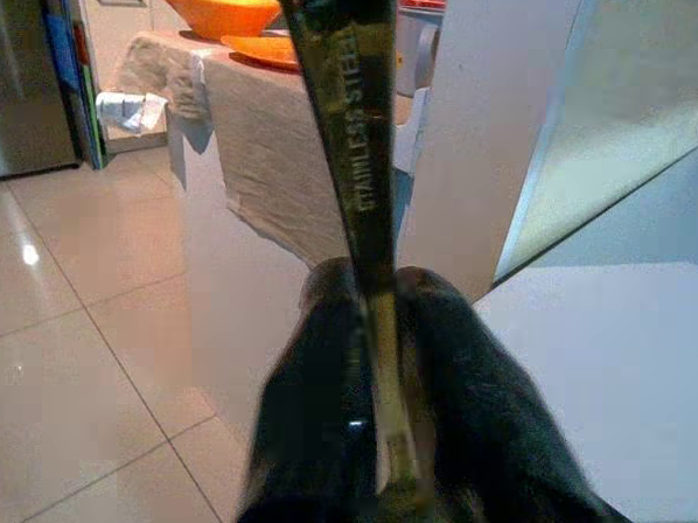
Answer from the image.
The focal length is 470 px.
Between the spot at (599, 183) and the stainless-steel utensil handle seen at (353, 148), what's the distance?

0.407 meters

The stainless-steel utensil handle seen at (353, 148) or the spot at (599, 183): which one is nearer the camera?

the stainless-steel utensil handle seen at (353, 148)

The spot at (564, 272) — depth?

0.377 meters

How much more distant than the spot at (383, 255) is the spot at (535, 300)?

0.261 meters

Measure how far the spot at (535, 300) and the spot at (441, 153) are from each other.

0.126 meters

